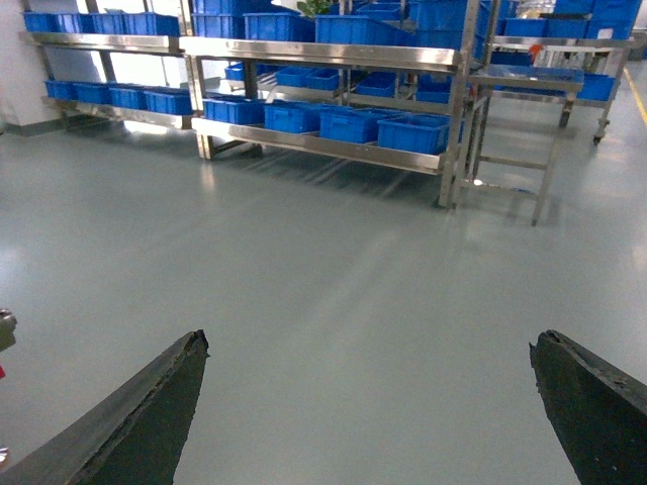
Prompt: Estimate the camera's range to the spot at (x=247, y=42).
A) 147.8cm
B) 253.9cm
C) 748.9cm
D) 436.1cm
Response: B

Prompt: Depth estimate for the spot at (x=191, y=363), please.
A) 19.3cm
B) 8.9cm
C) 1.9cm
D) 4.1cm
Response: B

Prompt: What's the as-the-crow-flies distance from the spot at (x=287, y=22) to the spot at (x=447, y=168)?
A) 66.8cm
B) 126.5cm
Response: B

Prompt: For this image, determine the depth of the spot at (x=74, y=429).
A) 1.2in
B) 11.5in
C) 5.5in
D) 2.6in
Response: D

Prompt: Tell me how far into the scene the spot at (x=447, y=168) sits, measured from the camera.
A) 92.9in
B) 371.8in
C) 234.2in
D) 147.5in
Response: A

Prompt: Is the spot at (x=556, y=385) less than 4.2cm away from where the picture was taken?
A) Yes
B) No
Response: B

